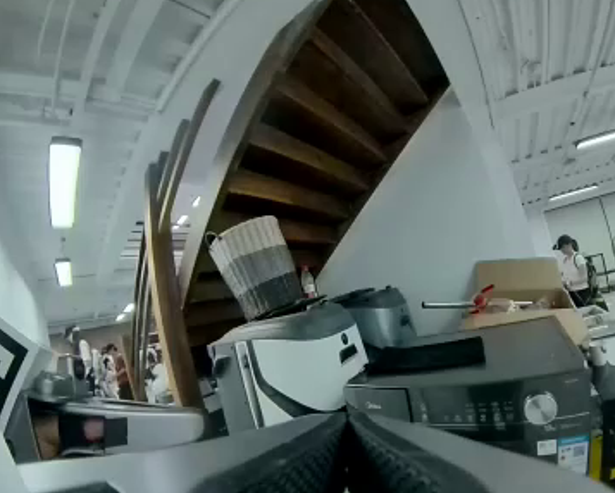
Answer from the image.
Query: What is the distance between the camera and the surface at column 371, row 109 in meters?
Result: 1.63
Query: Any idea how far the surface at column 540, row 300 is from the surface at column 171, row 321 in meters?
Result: 2.34
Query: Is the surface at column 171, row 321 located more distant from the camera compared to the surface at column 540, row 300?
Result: yes
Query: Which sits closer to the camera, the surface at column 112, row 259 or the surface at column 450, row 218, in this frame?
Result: surface at column 450, row 218
